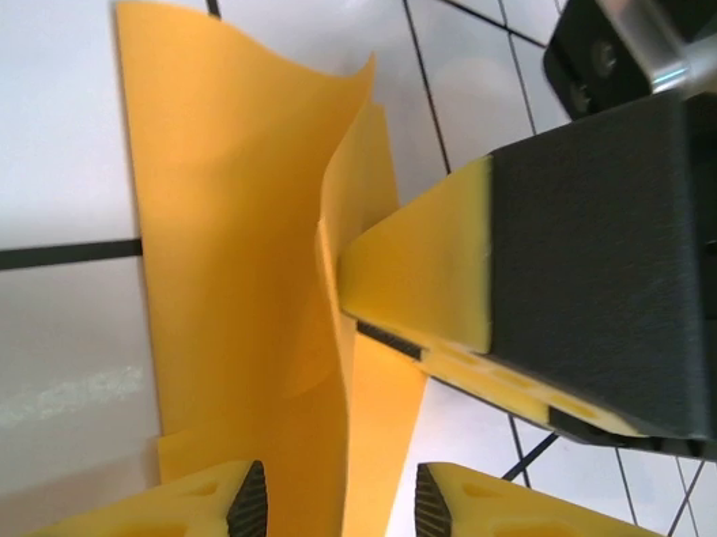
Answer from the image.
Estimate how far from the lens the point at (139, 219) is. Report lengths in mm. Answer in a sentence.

The point at (139, 219) has a depth from the camera of 114 millimeters.

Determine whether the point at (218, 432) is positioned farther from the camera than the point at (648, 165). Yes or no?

Yes

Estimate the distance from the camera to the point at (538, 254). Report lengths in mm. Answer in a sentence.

In camera coordinates, the point at (538, 254) has a depth of 91 millimeters.

